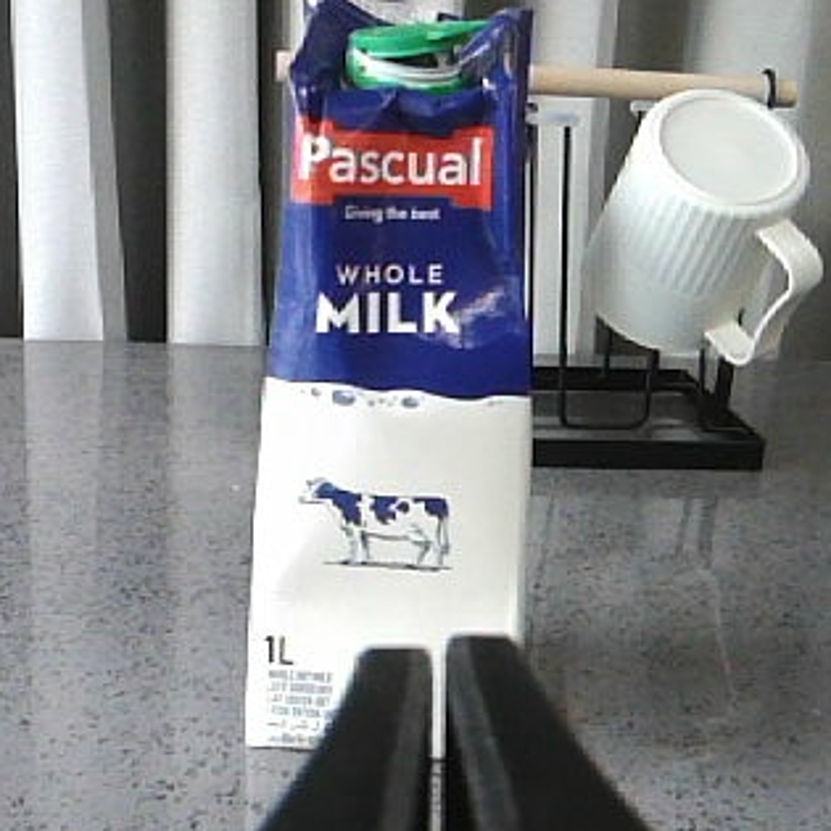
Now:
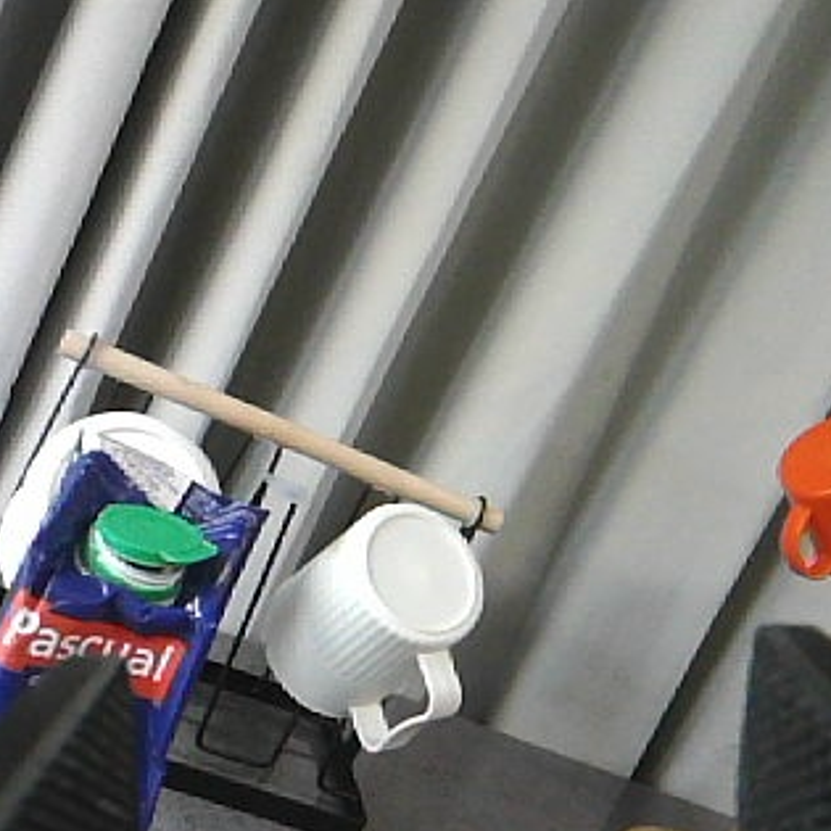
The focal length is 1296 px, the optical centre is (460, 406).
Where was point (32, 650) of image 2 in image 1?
[334, 176]
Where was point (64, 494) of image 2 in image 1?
[305, 35]
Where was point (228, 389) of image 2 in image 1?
hidden
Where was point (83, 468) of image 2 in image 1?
[314, 9]
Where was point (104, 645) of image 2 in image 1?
[406, 159]
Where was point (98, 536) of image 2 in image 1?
[357, 52]
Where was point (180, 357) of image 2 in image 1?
hidden
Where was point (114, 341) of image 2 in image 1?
hidden
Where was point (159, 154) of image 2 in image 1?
out of view
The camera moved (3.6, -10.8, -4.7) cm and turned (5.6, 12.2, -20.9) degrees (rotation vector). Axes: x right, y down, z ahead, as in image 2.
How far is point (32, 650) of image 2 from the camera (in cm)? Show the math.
Same point in image 1: (334, 176)
Lens distortion: small
Without the rotation = (334, 176) rotated by (-5.6, -12.2, 20.9) degrees = (127, 215)
Shift in y = 215 - 650 = -435 px
Pixels from centre = 215 - 406 = -191 px
Depth = (focal length * move down - pixels from centre * move ahead) / shift = (1296 * (-10.8) - (-191) * (-4.7)) / (-435) = (-13996.8 - 897.7) / (-435) = -14894.5 / (-435) = 34.2 cm
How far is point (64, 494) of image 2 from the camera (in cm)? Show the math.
Same point in image 1: (305, 35)
Lens distortion: small
Without the rotation = (305, 35) rotated by (-5.6, -12.2, 20.9) degrees = (152, 74)
Shift in y = 74 - 494 = -420 px
Pixels from centre = 74 - 406 = -332 px
Depth = (focal length * move down - pixels from centre * move ahead) / shift = (1296 * (-10.8) - (-332) * (-4.7)) / (-420) = (-13996.8 - 1560.4) / (-420) = -15557.2 / (-420) = 37.0 cm
